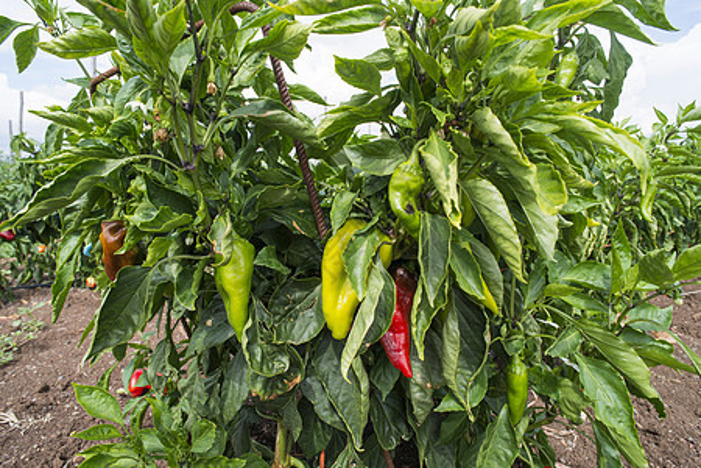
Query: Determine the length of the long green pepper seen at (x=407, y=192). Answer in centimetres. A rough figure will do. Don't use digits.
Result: eight centimetres
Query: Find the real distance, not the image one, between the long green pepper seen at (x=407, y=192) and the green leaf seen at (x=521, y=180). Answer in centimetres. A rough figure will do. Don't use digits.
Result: eleven centimetres
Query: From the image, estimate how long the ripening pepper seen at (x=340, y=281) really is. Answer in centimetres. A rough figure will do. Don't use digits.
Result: thirteen centimetres
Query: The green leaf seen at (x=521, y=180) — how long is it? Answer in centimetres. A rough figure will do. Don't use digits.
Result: fifteen centimetres
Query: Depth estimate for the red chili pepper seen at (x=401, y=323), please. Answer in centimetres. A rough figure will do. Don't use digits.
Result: fifty-nine centimetres
